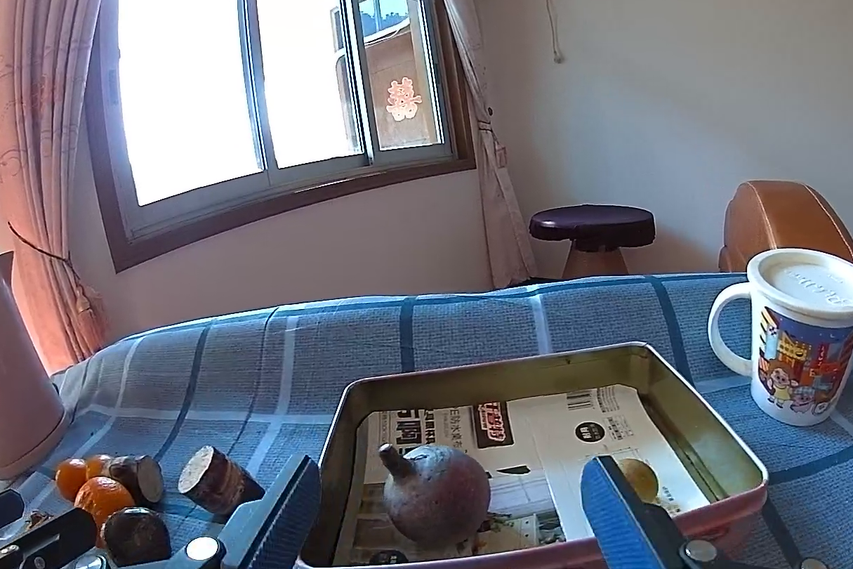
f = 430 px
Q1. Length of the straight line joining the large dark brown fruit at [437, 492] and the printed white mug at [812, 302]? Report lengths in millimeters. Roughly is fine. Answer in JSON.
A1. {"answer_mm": 245}

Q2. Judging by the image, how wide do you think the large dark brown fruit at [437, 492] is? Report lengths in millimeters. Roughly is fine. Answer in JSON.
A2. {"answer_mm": 49}

